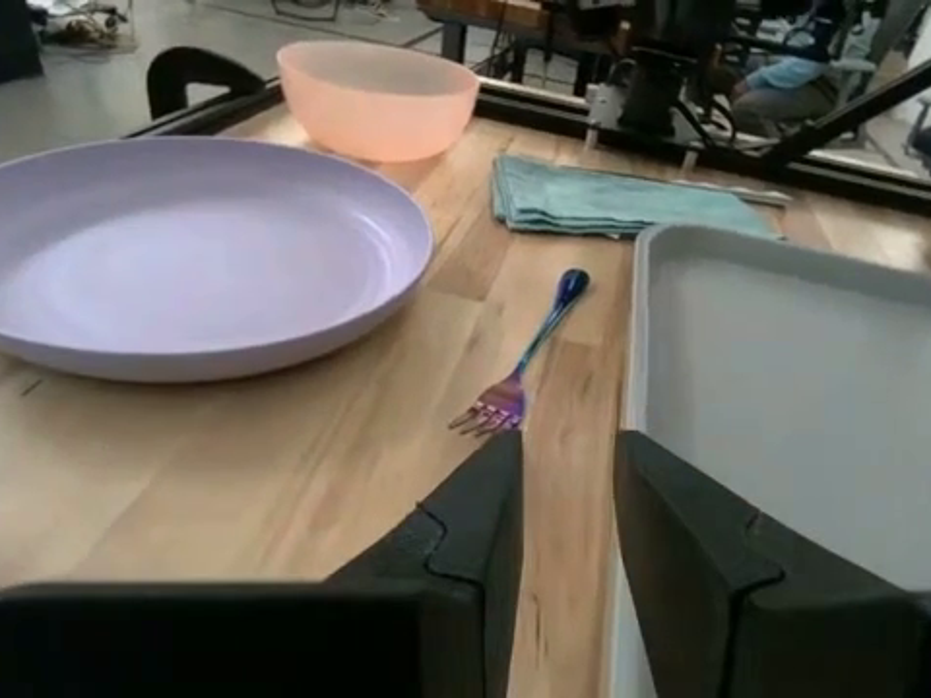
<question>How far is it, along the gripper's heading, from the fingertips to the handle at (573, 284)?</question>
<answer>0.304 meters</answer>
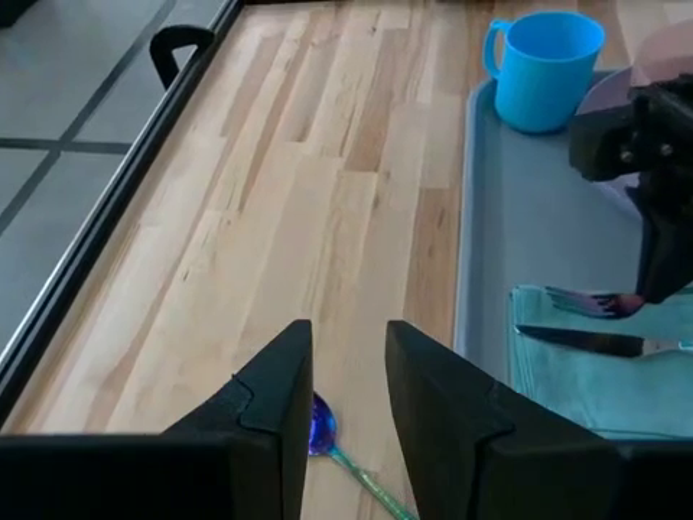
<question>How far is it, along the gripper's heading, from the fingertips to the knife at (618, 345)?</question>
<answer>0.205 meters</answer>
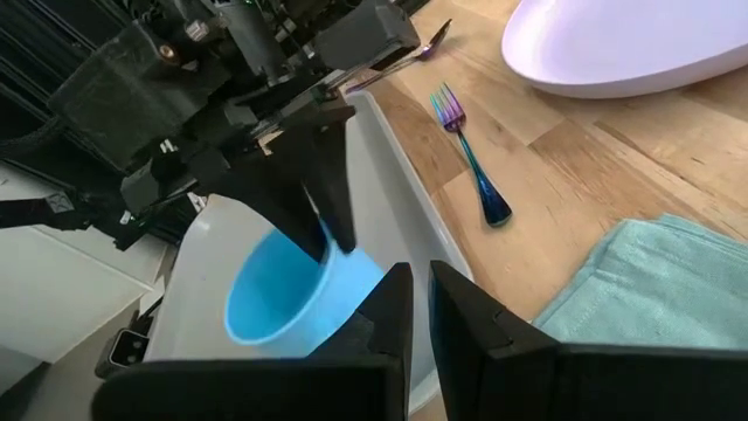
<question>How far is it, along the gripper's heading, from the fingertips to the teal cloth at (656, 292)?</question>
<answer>0.061 meters</answer>
